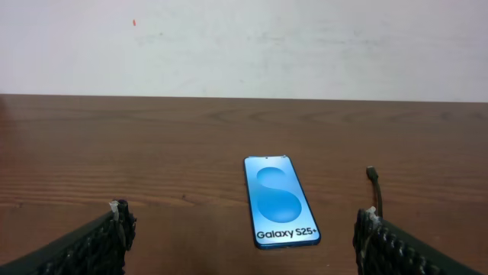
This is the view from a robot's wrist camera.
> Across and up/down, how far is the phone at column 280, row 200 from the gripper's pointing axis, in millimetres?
right 45 millimetres, down 139 millimetres
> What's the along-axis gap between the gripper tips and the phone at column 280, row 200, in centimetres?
~17.8 centimetres
